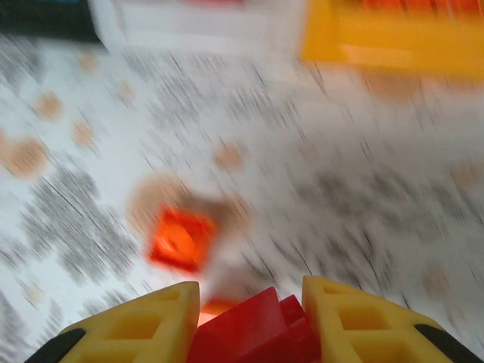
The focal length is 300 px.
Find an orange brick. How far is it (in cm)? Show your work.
Pixel: (180, 238)
Endpoints: (154, 230), (208, 248)
Size in pixels = sqrt((208 - 154)^2 + (248 - 230)^2) = 57 px
Actual size: about 3.1 cm
Distance from the camera = focal length * actual size / size in pixels = 300 * 3.1 / 57 = 16.3 cm
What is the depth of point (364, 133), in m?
0.181
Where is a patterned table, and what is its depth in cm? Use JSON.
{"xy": [363, 190], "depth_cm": 17.3}
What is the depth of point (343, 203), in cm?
17.3
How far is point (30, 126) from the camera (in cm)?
20.8
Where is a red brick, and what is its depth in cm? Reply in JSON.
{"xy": [261, 327], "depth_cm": 7.5}
